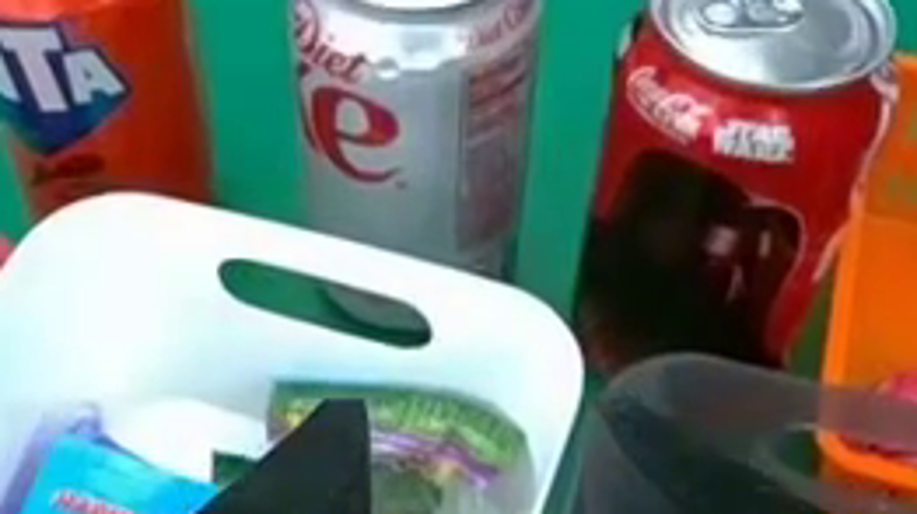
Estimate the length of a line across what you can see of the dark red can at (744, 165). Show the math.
Actual size ≈ 5.8 cm
Edge pixels: (602, 140), (857, 186)
Size in the image = √((857 - 602)² + (186 - 140)²) = 259 px
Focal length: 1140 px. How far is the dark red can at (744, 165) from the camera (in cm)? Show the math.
Distance from the camera = focal length × actual size / size in the image = 1140 × 5.8 / 259 = 25.5 cm
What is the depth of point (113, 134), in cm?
32.3
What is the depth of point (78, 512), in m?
0.27
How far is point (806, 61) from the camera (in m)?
0.25
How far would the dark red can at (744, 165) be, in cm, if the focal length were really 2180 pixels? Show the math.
Distance from the camera = focal length × actual size / size in the image = 2180 × 5.8 / 259 = 48.8 cm
